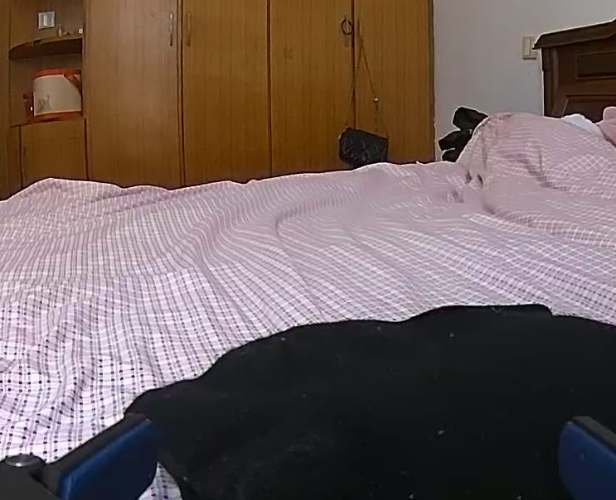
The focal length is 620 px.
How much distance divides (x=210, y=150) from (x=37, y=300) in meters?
2.29

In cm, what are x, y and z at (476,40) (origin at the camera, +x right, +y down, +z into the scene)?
(74.8, -96.2, 264.2)

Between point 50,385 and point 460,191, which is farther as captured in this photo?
point 460,191

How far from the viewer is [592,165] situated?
3.652 ft

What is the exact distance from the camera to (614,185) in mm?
985

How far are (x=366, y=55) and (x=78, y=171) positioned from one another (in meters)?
1.48

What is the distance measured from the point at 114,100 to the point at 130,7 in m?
0.43

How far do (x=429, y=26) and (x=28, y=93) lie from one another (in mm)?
2128

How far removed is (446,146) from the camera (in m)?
2.26

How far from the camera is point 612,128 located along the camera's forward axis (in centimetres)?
127.5

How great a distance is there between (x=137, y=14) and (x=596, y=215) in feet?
7.75

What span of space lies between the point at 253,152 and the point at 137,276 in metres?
2.28

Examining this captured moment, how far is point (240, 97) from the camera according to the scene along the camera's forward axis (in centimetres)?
278.4

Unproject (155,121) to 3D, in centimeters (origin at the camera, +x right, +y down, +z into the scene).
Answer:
(-68.8, -58.0, 270.2)

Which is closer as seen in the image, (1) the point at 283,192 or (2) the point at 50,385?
(2) the point at 50,385

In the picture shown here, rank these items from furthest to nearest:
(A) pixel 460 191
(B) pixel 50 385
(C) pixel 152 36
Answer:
(C) pixel 152 36 > (A) pixel 460 191 > (B) pixel 50 385

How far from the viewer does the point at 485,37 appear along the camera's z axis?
101.08 inches

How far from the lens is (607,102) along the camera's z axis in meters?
1.78

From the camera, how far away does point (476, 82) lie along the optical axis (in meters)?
2.68

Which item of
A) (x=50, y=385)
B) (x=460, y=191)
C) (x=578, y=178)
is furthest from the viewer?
(x=460, y=191)

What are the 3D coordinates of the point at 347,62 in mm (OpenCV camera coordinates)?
(183, -908, 2912)

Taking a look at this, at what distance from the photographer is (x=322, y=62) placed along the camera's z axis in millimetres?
2872

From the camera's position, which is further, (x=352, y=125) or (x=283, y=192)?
(x=352, y=125)
